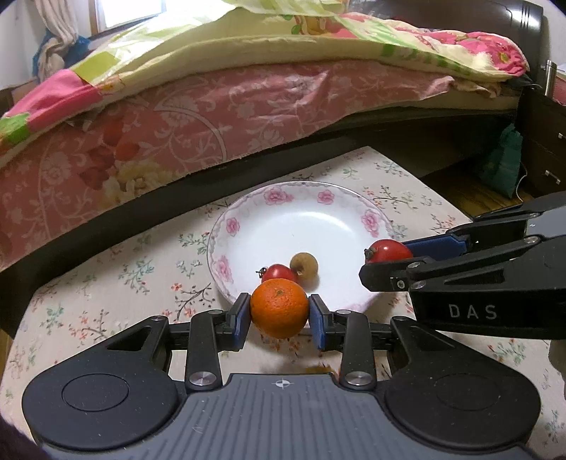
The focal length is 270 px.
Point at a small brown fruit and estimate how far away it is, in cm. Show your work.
Location: (303, 262)
Opposite edges: (296, 254), (314, 278)
Size in the image = sqrt((314 - 296)**2 + (278 - 254)**2) = 30 px
Physical size ~ 2.6 cm
Depth = focal length * physical size / size in the image = 270 * 2.6 / 30 = 23.4 cm
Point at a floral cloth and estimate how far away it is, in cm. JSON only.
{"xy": [158, 272], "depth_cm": 25.8}
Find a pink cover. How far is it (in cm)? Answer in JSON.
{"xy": [187, 125], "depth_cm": 26.5}
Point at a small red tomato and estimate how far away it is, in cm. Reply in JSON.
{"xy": [396, 251], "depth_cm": 14.7}
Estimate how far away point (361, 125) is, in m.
0.39
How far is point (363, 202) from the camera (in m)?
0.27
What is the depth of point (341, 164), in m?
0.38
